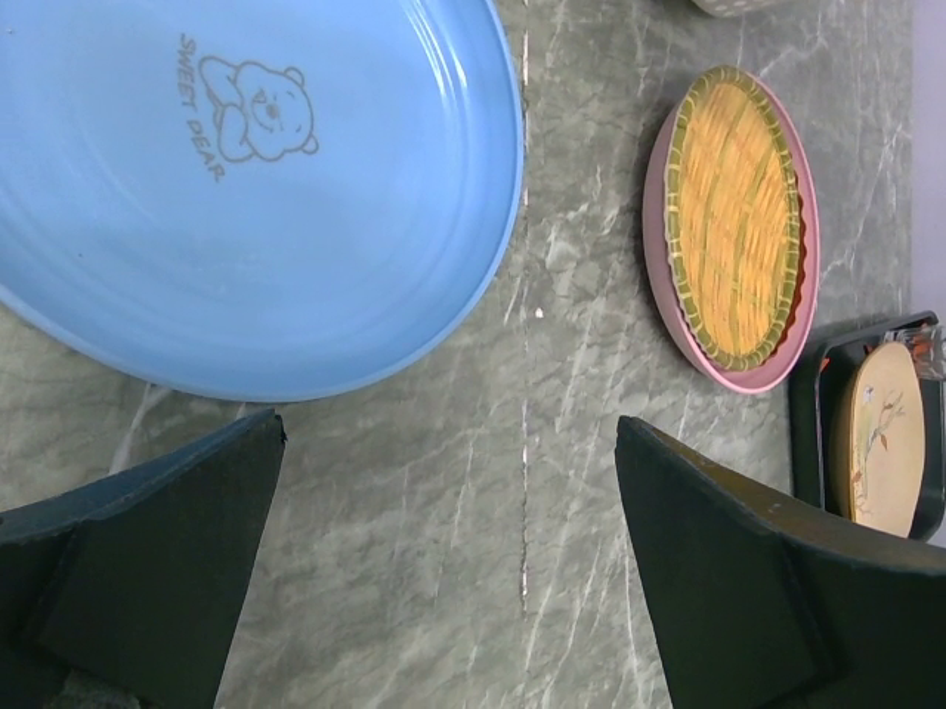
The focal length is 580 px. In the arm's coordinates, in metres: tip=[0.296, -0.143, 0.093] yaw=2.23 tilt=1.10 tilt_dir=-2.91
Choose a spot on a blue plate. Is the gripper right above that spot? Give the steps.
Blue plate: pixel (260, 195)
Where the gripper would land: (316, 416)
Error right in the picture ≈ -0.027 m
Error up in the picture ≈ 0.075 m
Picture right, in the arm's axes = (cos(yaw), sin(yaw)) = (cos(2.23), sin(2.23)) = (-0.612, 0.790)
Picture up, in the arm's axes = (-sin(yaw), cos(yaw)) = (-0.790, -0.612)
Move = error right · picture right + error up · picture up = -0.027 · (-0.612, 0.790) + 0.075 · (-0.790, -0.612) = (-0.043, -0.067) m
Target = tip + move = (0.296, -0.143) + (-0.043, -0.067) = (0.253, -0.210) m
Distance to move = √((-0.043)² + (-0.067)²) = 0.080 m
Lined up (within 0.02 m)? 0.080 ≥ 0.02, so no
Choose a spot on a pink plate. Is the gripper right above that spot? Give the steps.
Pink plate: pixel (773, 370)
Where the gripper would land: (316, 416)
Error right in the picture ≈ 0.303 m
Error up in the picture ≈ 0.027 m
Picture right, in the arm's axes = (cos(yaw), sin(yaw)) = (cos(2.23), sin(2.23)) = (-0.612, 0.790)
Picture up, in the arm's axes = (-sin(yaw), cos(yaw)) = (-0.790, -0.612)
Move = error right · picture right + error up · picture up = 0.303 · (-0.612, 0.790) + 0.027 · (-0.790, -0.612) = (-0.207, 0.223) m
Target = tip + move = (0.296, -0.143) + (-0.207, 0.223) = (0.089, 0.080) m
Distance to move = √((-0.207)² + 0.223²) = 0.304 m
Lined up (within 0.02 m)? 0.304 ≥ 0.02, so no
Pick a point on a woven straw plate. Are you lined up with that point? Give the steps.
Woven straw plate: pixel (730, 207)
Where the gripper would land: (316, 416)
Error right in the picture ≈ 0.262 m
Error up in the picture ≈ 0.129 m
Picture right, in the arm's axes = (cos(yaw), sin(yaw)) = (cos(2.23), sin(2.23)) = (-0.612, 0.790)
Picture up, in the arm's axes = (-sin(yaw), cos(yaw)) = (-0.790, -0.612)
Move = error right · picture right + error up · picture up = 0.262 · (-0.612, 0.790) + 0.129 · (-0.790, -0.612) = (-0.262, 0.128) m
Target = tip + move = (0.296, -0.143) + (-0.262, 0.128) = (0.034, -0.015) m
Distance to move = √((-0.262)² + 0.128²) = 0.292 m
Lined up (within 0.02 m)? 0.292 ≥ 0.02, so no
